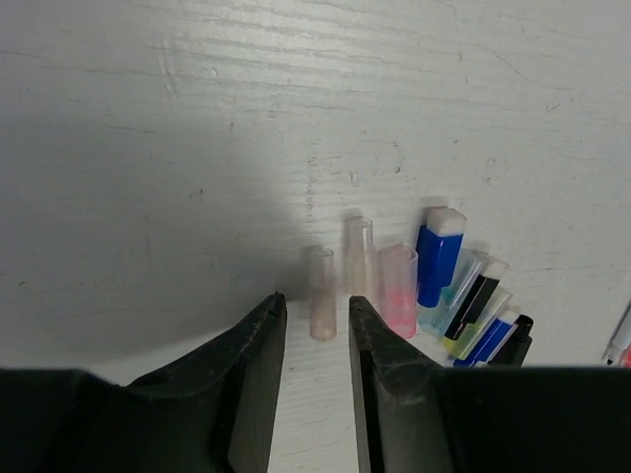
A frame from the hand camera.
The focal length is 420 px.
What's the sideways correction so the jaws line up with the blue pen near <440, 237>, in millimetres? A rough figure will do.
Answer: That's 46 mm right.
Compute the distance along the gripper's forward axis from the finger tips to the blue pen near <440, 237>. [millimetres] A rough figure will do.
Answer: I'd say 22 mm.
